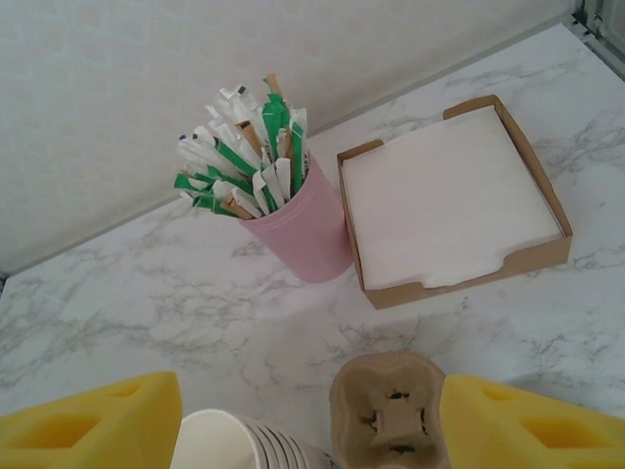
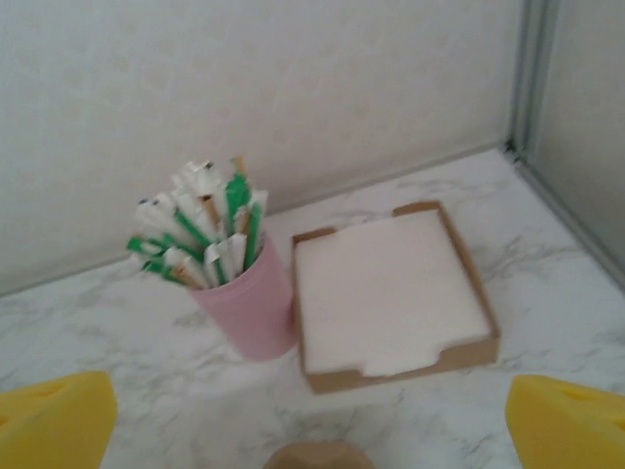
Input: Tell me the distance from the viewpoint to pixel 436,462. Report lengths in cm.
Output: 38.2 centimetres, roughly.
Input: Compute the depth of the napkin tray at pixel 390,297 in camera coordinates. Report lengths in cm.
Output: 46.6 centimetres from the camera.
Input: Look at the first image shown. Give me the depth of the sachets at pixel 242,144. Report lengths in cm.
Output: Looks like 35.8 centimetres.
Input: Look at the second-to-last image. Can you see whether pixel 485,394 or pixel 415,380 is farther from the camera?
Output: Pixel 415,380 is more distant.
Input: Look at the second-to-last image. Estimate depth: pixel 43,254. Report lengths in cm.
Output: Depth: 81.7 centimetres.
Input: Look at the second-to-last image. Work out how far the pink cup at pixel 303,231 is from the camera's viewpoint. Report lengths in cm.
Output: About 42.8 centimetres from the camera.
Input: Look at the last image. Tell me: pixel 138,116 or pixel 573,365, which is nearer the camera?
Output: Pixel 573,365 sits closer.
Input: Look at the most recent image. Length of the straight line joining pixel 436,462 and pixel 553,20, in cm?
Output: Around 55.5 centimetres.
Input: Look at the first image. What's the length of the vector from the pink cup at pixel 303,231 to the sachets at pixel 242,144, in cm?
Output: Just about 11.7 centimetres.
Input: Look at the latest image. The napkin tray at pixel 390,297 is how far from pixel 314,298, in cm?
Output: 9.2 centimetres
